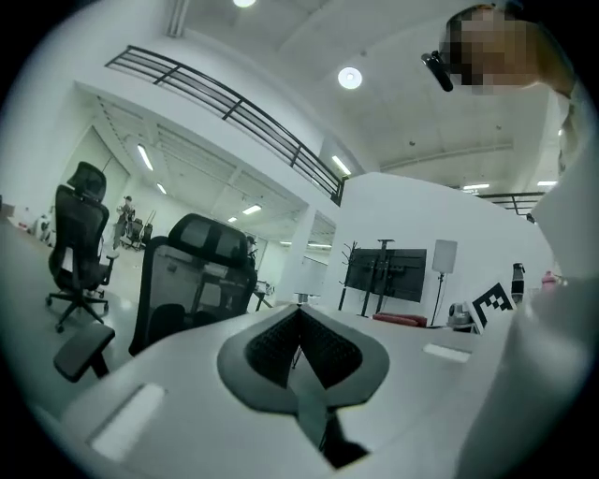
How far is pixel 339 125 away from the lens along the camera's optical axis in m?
3.496

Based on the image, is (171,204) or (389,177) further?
(171,204)

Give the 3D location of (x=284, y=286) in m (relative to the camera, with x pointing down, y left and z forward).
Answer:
(0.900, 0.258, 2.448)

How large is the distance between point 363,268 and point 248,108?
3480 mm

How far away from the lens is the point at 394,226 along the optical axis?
2.176 meters

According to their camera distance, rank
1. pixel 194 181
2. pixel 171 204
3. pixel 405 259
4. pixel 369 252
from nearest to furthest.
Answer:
pixel 405 259
pixel 369 252
pixel 194 181
pixel 171 204

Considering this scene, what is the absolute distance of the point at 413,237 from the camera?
73.73 inches

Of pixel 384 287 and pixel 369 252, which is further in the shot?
pixel 369 252

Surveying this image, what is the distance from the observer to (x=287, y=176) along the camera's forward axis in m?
2.360

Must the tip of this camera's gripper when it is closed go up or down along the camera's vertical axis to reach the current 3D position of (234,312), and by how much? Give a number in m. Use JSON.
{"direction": "down", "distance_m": 0.294}

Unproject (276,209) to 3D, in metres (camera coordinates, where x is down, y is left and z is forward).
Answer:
(-0.794, 0.649, 3.941)

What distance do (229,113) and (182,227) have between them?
100.66 inches

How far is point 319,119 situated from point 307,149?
1242 millimetres

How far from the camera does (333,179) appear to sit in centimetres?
358.3

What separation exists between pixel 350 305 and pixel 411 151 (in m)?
5.893

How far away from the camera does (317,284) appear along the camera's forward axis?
352.0 centimetres

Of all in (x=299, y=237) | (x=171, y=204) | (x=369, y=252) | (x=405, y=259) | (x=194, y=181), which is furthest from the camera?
(x=171, y=204)

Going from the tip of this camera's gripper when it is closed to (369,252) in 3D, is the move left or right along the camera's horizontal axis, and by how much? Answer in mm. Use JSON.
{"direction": "right", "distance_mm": 1102}

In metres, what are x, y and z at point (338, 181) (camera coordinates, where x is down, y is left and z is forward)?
(-1.510, -1.068, 3.650)

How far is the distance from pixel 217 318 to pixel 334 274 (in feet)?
8.204

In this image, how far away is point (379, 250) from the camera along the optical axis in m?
1.977

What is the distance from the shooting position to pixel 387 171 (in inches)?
205.20

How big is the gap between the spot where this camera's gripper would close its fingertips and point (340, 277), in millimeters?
2713

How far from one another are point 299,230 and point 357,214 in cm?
132.8

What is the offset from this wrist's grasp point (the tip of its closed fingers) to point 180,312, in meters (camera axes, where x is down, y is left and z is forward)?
(0.253, 0.486, 0.315)

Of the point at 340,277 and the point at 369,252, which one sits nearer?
the point at 369,252

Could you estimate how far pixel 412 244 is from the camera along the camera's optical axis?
184.2 centimetres
